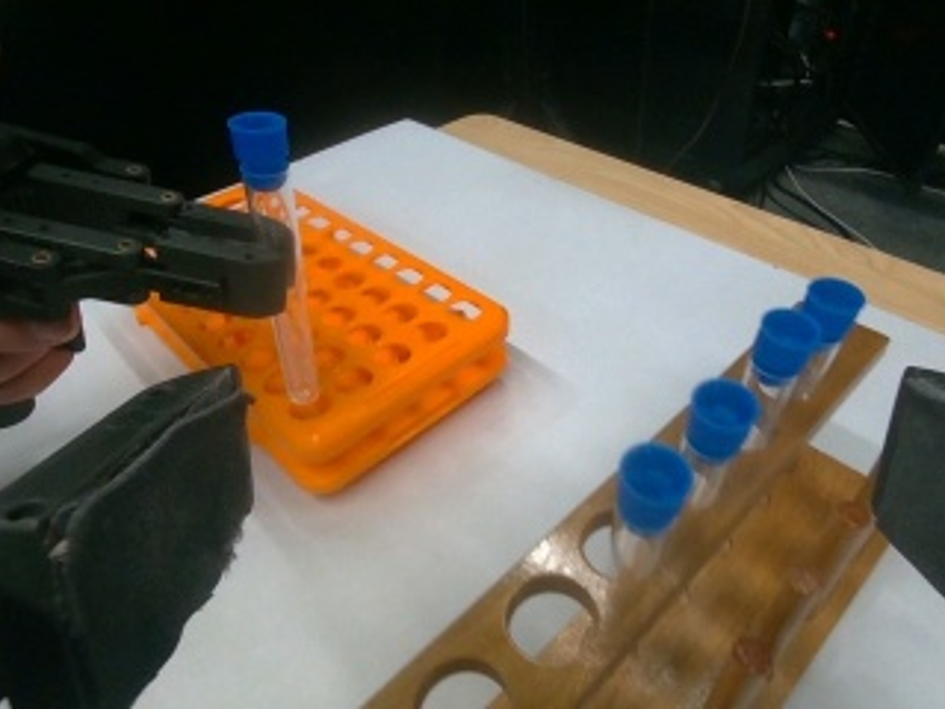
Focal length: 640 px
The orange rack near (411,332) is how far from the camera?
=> 31.0 cm from the camera.
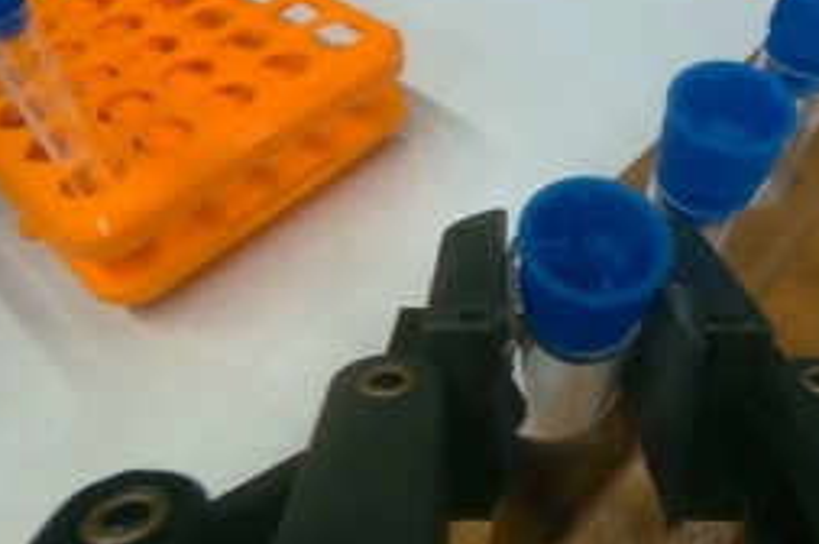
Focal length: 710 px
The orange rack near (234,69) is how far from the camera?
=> 22.9 cm from the camera.
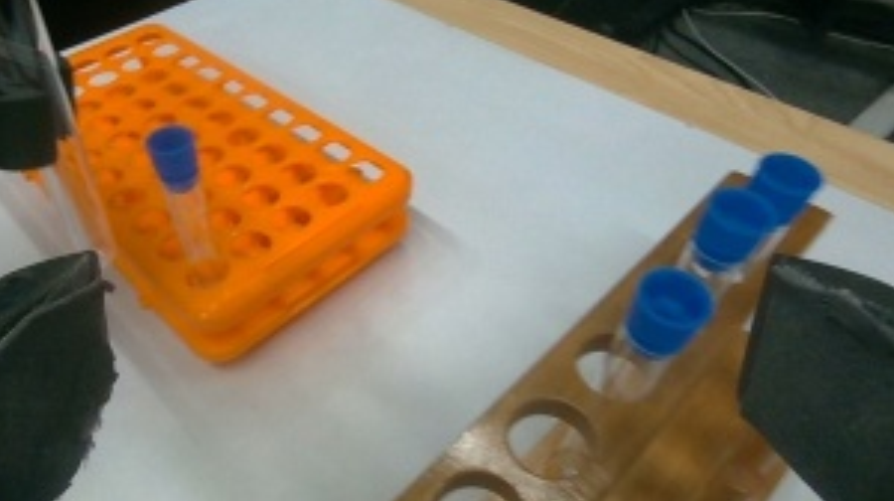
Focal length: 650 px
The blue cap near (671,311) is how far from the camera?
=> 14.7 cm from the camera.
